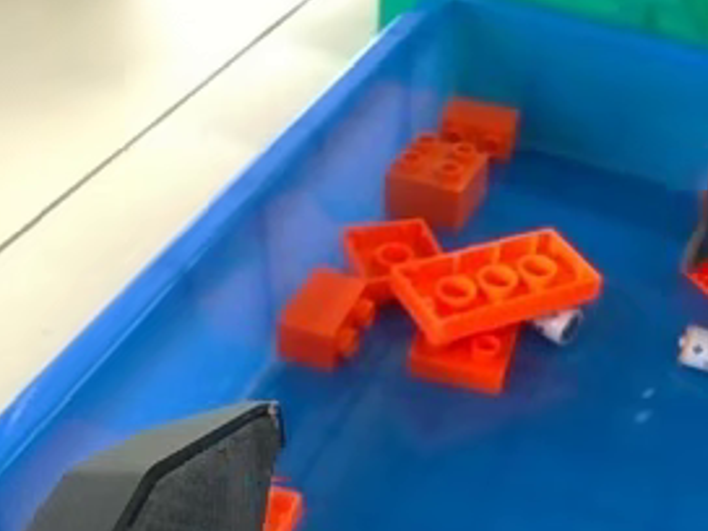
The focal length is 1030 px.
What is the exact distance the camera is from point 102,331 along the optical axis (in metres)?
0.239

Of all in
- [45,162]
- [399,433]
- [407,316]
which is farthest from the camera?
[45,162]

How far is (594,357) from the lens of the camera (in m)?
0.320

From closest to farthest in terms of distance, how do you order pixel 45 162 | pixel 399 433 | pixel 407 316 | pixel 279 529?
pixel 279 529
pixel 399 433
pixel 407 316
pixel 45 162

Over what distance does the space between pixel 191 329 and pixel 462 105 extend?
191 millimetres

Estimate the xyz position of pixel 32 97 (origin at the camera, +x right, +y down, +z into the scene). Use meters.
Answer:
(-0.122, -0.064, 0.435)

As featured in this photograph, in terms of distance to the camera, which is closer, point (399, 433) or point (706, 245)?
point (399, 433)

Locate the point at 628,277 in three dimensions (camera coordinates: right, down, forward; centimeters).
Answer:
(9.6, 0.4, 35.4)

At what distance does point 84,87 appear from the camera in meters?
0.445

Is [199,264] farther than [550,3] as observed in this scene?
No

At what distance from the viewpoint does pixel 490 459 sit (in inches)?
11.15

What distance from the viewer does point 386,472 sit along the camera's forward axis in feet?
0.912

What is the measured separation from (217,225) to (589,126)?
0.632 feet

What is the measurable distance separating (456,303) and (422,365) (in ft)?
0.069

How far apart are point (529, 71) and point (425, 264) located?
134 mm

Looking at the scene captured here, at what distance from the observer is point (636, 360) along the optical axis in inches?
12.58

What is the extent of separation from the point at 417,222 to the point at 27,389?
0.507 feet

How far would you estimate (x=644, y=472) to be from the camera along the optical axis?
28.2 cm

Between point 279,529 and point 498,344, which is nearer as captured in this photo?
point 279,529

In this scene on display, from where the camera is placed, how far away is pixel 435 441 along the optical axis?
0.287 meters

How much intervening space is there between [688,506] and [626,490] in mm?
18

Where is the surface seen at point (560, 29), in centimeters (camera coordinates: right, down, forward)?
(7.9, -9.0, 39.8)

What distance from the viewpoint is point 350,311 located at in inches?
12.22
